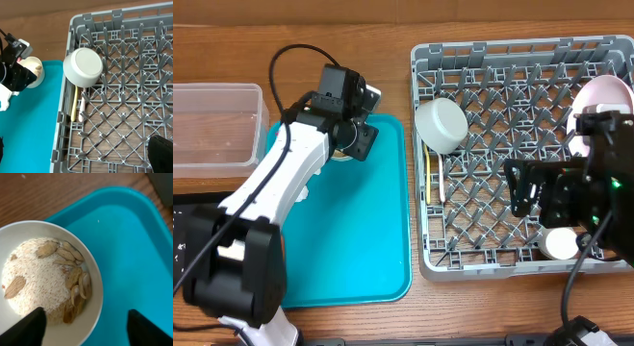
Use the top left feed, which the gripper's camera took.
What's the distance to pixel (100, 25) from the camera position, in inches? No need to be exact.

21 in

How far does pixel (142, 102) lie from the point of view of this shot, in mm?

438 mm

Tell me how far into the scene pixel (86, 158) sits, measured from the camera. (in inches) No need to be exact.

17 in

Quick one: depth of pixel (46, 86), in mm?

552 mm

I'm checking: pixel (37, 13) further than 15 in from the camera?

yes

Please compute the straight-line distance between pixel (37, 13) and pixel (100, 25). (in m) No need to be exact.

0.34 m

